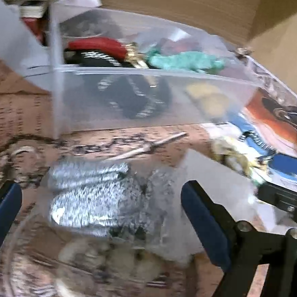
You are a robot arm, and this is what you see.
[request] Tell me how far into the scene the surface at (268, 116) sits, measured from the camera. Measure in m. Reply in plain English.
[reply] From the lens, the surface at (268, 116) is about 0.341 m away.
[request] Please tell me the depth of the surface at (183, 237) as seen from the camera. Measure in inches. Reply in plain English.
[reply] The surface at (183, 237) is at a depth of 5.2 in.
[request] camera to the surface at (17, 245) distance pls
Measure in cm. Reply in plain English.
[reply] The surface at (17, 245) lies at roughly 10.6 cm from the camera.
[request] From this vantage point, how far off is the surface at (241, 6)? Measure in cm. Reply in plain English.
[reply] The distance between the lens and the surface at (241, 6) is 39.7 cm.
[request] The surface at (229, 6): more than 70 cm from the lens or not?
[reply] nope
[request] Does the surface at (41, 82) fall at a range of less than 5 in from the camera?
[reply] nope
